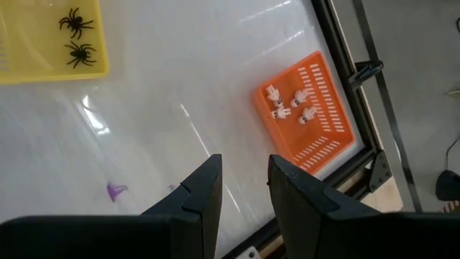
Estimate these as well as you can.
1. Does the black toy spider located at <75, 24> appear on the left or right relative to the tool tip? Answer in a sentence.
In the photo, the black toy spider located at <75, 24> is found to the left of the gripper.
2. Would the hand remain short of the orange basket located at <310, 142> following a 0.59m forward move along its axis? Write 1 for yes and 0 for no.
0
3. Is the orange basket located at <310, 142> on the left or right of the gripper as seen in the photo? Answer in a sentence.
The lateral correction needed for the orange basket located at <310, 142> is to the right.
4. Compute the distance from the fingertips to the yellow basket located at <40, 22>. Answer in a sentence.
The straight-line distance between the gripper tips and the yellow basket located at <40, 22> is 0.294m.
